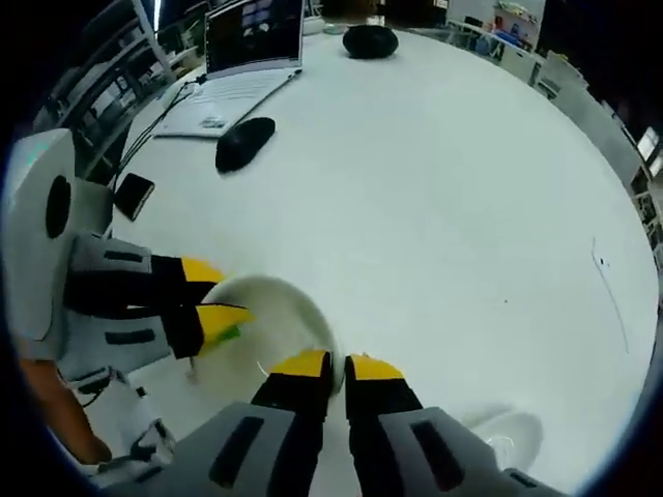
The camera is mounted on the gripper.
What is the distance between the camera and the black mouse located at x=244, y=143? Roughly is fine. Spell it out.
Nine inches.
At what distance from the camera does the spot at pixel x=494, y=162 appear? Roughly is fine. Spell it out.
Nine inches.
Find the distance between the spot at pixel x=336, y=265 and the spot at pixel x=499, y=224. Roughly is fine. Spell it out.
Seven inches.
What is the true 3D distance from the spot at pixel x=494, y=162 to the black mouse located at x=244, y=143? Roughly is fine. Spell it out.
Thirteen inches.
does the camera sit more than 13 inches from the spot at pixel x=300, y=237
Reply YES or NO.
NO.
What distance is the spot at pixel x=486, y=198 from the camera at? Roughly is fine. Spell it out.
Eight inches.
How far does the spot at pixel x=486, y=198 sit from the spot at pixel x=204, y=399? Roughly is fine. Spell it out.
Fourteen inches.
the spot at pixel x=440, y=107 further from lens than the spot at pixel x=336, y=265
Reply YES or NO.
YES.
